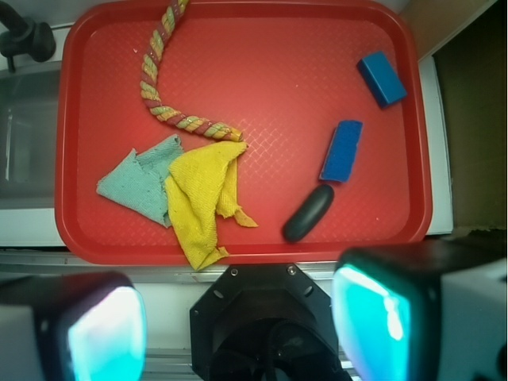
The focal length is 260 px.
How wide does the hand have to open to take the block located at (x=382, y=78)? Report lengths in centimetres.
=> 3.5 cm
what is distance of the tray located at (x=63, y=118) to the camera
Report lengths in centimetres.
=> 27.9 cm
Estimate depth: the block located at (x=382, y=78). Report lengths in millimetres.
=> 284 mm
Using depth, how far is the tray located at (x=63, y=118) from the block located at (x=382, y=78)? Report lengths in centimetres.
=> 35.9 cm
